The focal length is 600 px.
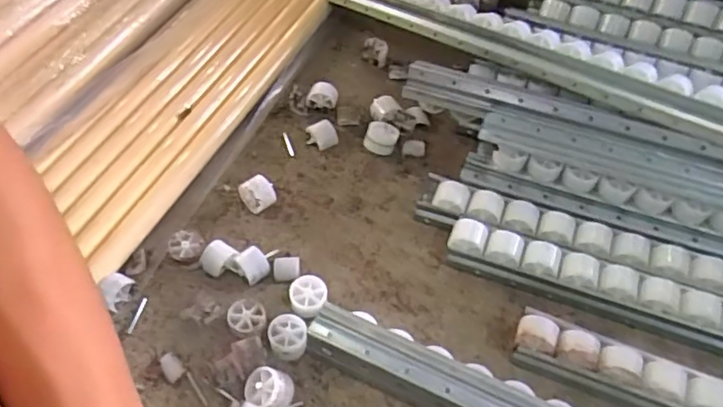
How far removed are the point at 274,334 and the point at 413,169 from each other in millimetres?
247

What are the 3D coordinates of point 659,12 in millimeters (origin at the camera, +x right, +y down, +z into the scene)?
(351, -225, 719)

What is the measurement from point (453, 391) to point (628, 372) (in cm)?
15.0

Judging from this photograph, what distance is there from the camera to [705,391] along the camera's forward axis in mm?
503

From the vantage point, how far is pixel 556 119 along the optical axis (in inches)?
24.45

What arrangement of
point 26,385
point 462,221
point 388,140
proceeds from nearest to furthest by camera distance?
1. point 26,385
2. point 462,221
3. point 388,140

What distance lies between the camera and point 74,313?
287 millimetres

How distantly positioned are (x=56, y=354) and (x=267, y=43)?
1.995 feet

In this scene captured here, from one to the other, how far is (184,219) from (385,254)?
0.220 metres

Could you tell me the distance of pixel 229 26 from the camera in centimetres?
81.5

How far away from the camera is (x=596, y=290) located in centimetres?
55.8

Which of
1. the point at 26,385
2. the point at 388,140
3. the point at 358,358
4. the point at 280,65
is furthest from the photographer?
the point at 280,65

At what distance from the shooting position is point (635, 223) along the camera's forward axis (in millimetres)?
600

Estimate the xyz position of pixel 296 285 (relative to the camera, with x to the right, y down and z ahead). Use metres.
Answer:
(-0.062, 0.078, 0.571)

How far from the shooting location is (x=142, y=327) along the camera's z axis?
0.570 metres

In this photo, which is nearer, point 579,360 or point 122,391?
point 122,391

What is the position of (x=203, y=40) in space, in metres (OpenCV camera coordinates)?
(-0.207, -0.214, 0.790)

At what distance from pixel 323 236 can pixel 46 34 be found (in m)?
0.422

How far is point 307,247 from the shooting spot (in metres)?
0.622

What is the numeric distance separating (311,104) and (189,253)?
242 mm

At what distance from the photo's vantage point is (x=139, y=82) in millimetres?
712

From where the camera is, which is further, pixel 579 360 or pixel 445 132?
pixel 445 132

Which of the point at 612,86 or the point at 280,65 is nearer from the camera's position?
the point at 612,86
